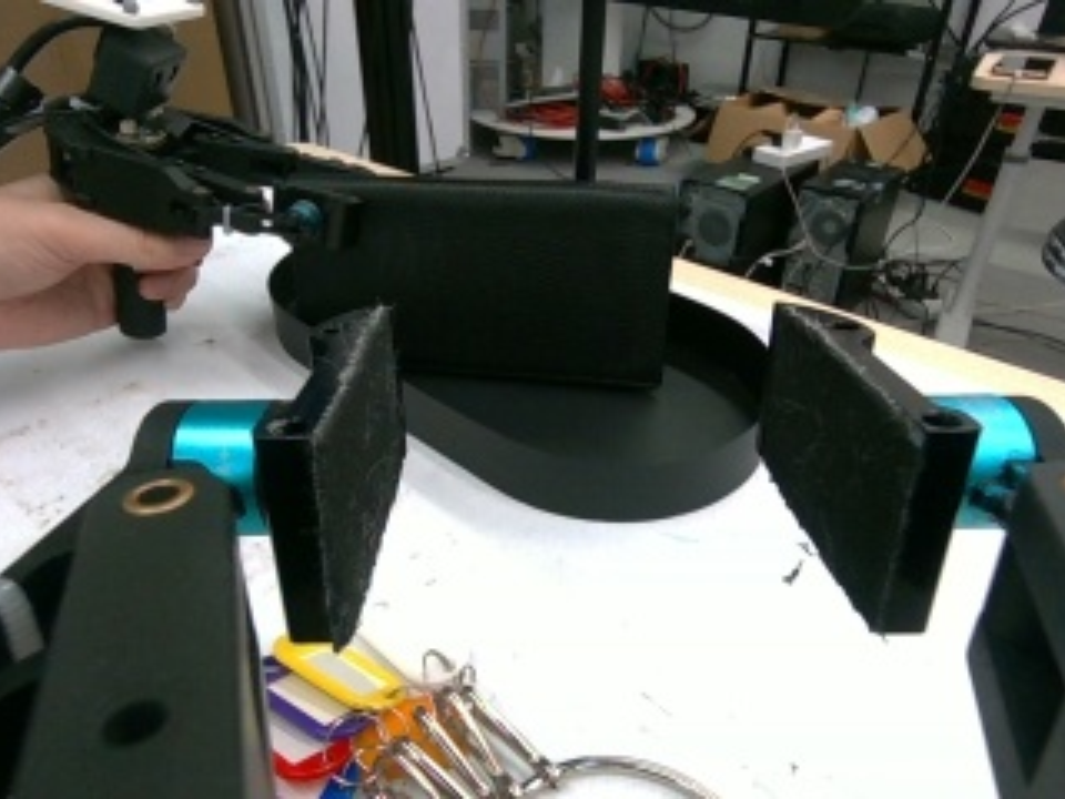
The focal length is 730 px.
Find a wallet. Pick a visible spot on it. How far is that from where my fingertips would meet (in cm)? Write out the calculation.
Where the fingertips would meet: at (583, 440), depth ≈ 11.2 cm
Wallet: at (517, 271), depth ≈ 34.0 cm
Forward = object depth − fingertip depth = 34.0 − 11.2 = 22.8 cm
Right of the fingertips ≈ -1.3 cm
Down from the fingertips ≈ -6.6 cm
Total distance = √(forward² + right² + down²) = √(22.8² + (-1.3)² + (-6.6)²) = 23.8 cm
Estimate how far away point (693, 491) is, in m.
0.28
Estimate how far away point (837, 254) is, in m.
1.61
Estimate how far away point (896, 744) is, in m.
0.21
